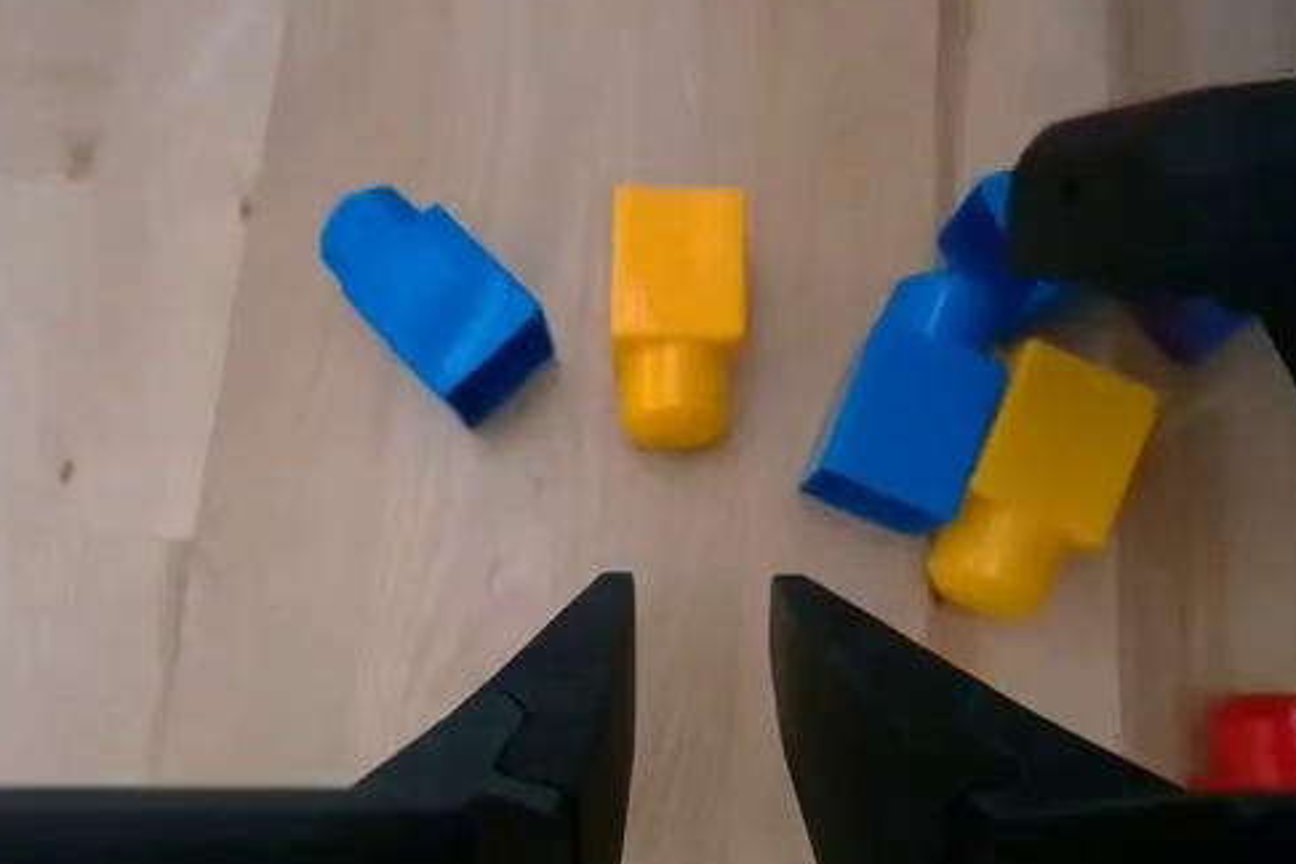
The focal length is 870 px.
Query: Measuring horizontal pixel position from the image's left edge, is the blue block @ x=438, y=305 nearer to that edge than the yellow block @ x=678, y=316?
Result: yes
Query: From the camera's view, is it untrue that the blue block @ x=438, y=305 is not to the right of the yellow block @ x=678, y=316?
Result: no
